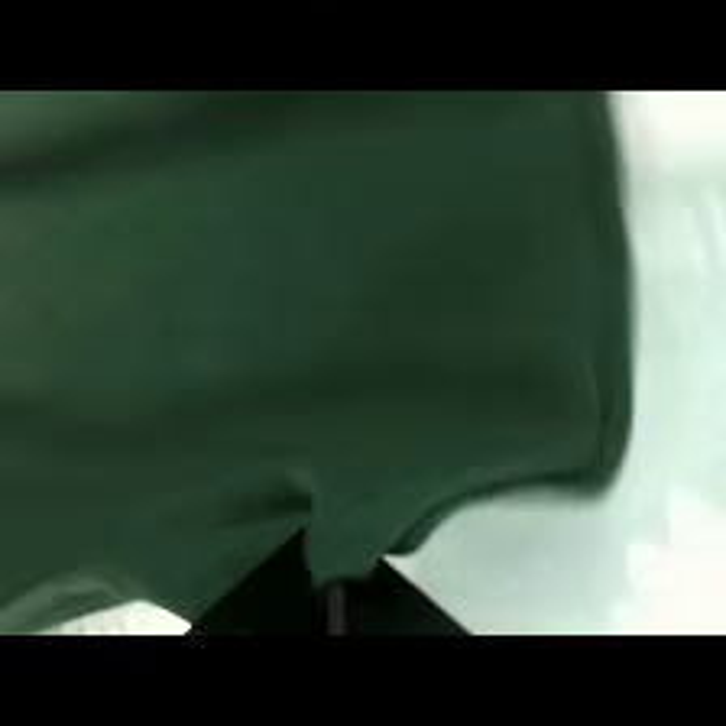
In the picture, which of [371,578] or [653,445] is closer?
[371,578]

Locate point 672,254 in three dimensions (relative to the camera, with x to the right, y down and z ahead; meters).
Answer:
(0.103, -0.043, 0.214)

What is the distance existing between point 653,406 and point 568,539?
0.055 m

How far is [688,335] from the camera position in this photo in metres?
0.217

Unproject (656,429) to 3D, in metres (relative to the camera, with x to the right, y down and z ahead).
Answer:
(0.105, 0.008, 0.229)

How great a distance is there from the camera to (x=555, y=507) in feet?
0.832

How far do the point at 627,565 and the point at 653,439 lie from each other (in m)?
0.045

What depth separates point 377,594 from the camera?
0.149m

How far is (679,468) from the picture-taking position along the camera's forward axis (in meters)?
0.228

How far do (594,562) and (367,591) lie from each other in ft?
0.431

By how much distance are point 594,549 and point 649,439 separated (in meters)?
0.043

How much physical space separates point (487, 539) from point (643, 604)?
0.178 feet

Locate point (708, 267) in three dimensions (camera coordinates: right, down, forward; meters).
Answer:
(0.111, -0.038, 0.210)

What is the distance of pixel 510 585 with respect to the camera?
269 millimetres

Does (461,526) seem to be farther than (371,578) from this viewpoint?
Yes

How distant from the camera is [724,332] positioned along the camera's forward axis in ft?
0.693

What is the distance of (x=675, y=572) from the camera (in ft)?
0.775

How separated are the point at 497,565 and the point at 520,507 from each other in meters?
0.025

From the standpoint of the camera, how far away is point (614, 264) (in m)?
0.226

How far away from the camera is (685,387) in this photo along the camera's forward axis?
221 millimetres
